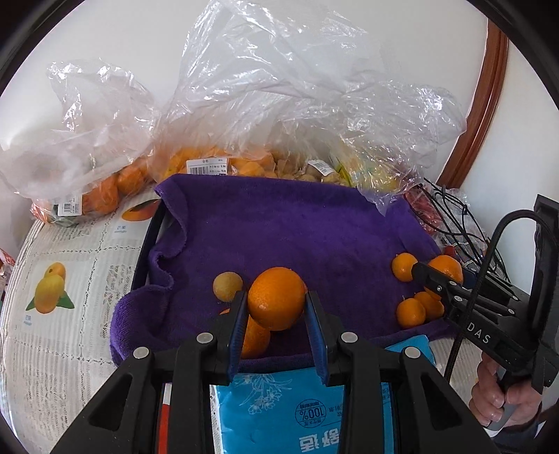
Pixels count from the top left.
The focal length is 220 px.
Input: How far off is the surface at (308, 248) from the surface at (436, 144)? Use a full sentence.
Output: A string stretched from the surface at (436, 144) to the surface at (308, 248) would measure 17.0 cm.
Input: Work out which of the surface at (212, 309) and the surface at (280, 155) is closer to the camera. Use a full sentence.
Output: Out of the surface at (212, 309) and the surface at (280, 155), closest to the camera is the surface at (212, 309).
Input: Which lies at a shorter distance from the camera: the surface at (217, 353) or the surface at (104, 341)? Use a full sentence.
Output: Between the surface at (217, 353) and the surface at (104, 341), the one closer to the camera is the surface at (217, 353).
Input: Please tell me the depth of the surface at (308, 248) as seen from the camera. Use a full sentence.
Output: The surface at (308, 248) has a depth from the camera of 23.4 cm.
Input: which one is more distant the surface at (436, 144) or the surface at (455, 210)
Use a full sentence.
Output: Of the surface at (436, 144) and the surface at (455, 210), the one with the larger depth is the surface at (455, 210).
